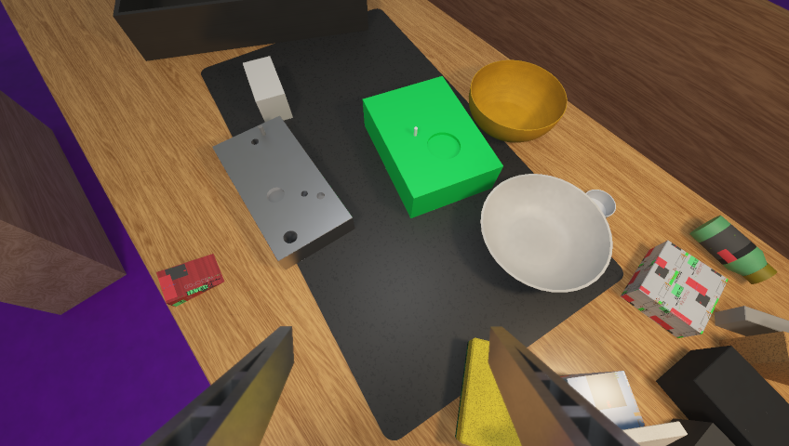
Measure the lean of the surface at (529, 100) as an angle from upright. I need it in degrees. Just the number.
47
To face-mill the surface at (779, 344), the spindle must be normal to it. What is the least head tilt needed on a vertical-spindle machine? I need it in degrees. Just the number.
90
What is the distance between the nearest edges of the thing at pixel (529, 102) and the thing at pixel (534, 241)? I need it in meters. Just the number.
0.065
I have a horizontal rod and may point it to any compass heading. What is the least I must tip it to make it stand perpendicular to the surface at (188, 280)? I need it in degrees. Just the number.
73
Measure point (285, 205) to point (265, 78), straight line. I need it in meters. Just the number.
0.227
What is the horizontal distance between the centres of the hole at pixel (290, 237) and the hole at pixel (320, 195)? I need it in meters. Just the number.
0.070
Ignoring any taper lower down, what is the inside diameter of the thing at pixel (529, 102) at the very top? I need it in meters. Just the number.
0.145
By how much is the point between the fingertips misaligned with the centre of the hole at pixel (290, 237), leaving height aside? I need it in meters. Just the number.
0.204
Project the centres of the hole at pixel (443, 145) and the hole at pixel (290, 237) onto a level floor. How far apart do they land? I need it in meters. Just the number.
0.241
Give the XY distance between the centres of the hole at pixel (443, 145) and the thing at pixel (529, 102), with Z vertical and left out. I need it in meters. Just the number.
0.157
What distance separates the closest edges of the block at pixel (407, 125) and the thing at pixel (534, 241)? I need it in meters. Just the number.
0.015
